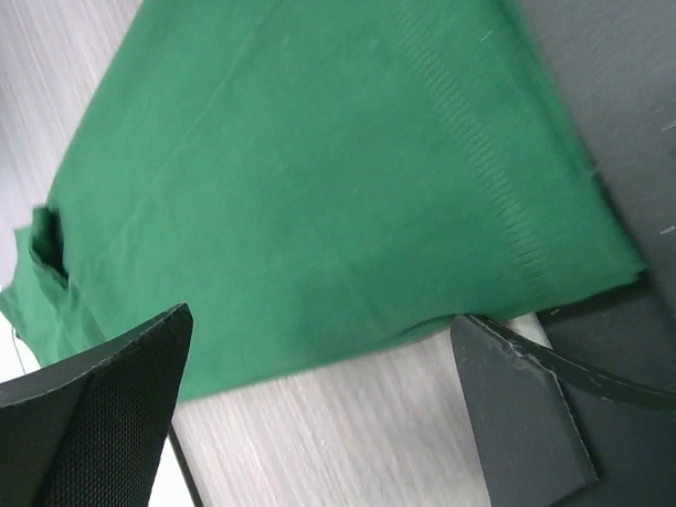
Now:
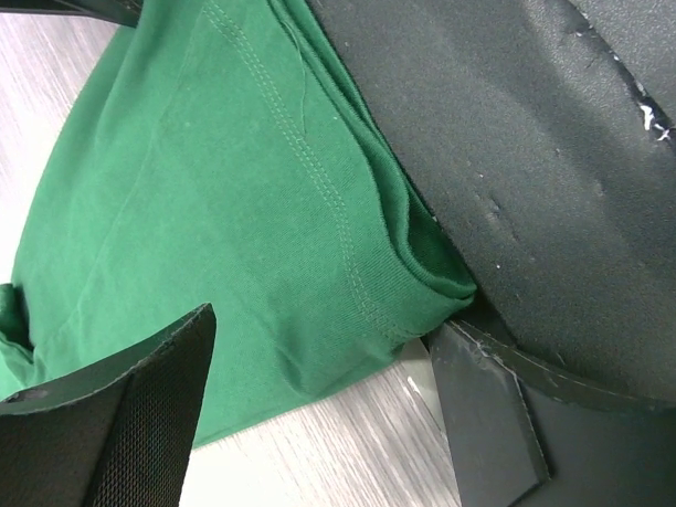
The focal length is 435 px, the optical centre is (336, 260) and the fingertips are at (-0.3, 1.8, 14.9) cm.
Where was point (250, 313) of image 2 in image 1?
[331, 251]
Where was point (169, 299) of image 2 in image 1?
[233, 233]
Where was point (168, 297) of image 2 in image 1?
[232, 230]
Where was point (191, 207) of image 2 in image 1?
[277, 132]
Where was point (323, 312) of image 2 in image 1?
[428, 253]
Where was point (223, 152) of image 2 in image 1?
[328, 72]
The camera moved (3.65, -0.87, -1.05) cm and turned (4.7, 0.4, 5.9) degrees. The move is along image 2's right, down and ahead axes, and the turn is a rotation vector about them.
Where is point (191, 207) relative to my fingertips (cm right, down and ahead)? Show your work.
Same point in image 1: (277, 132)
Lens distortion: small
With the camera's turn undone = (277, 132) rotated by (-4.7, -0.4, -5.9) degrees = (264, 176)
Parallax in x = 264 - 191 = 73 px
Pixels from centre = 264 - 336 = -72 px
Depth = (focal length * move right - pixels from centre * move ahead) / parallax = (435 * 3.65 - (-72) * (-1.05)) / 73 = (1587.75 - 75.6) / 73 = 1512.15 / 73 = 20.7 cm
Right of the camera = (x - centre x) * depth / focal length = (191 - 336) * 20.7 / 435 = -6.9 cm
Down from the camera = (y - centre y) * depth / focal length = (207 - 260) * 20.7 / 435 = -2.5 cm
Offset = (right, down, depth) - fingertips = (-6.9, -2.5, 20.7) - (-0.3, 1.8, 14.9) = (-6.6, -4.3, 5.8) cm
If I closed now, would that point be between the fingertips? no
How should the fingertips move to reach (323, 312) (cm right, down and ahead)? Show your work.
Same point in image 1: (428, 253)
Lens distortion: small
With the camera's turn undone = (428, 253) rotated by (-4.7, -0.4, -5.9) degrees = (426, 279)
Parallax in x = 426 - 323 = 103 px
Pixels from centre = 426 - 336 = 90 px
Depth = (focal length * move right - pixels from centre * move ahead) / parallax = (435 * 3.65 - 90 * (-1.05)) / 103 = (1587.75 - (-94.5)) / 103 = 1682.25 / 103 = 16.3 cm
Right of the camera = (x - centre x) * depth / focal length = (323 - 336) * 16.3 / 435 = -0.5 cm
Down from the camera = (y - centre y) * depth / focal length = (312 - 260) * 16.3 / 435 = 1.9 cm
Offset = (right, down, depth) - fingertips = (-0.5, 1.9, 16.3) - (-0.3, 1.8, 14.9) = (-0.2, 0.1, 1.4) cm
If I closed now, would that point be between the fingertips? maybe
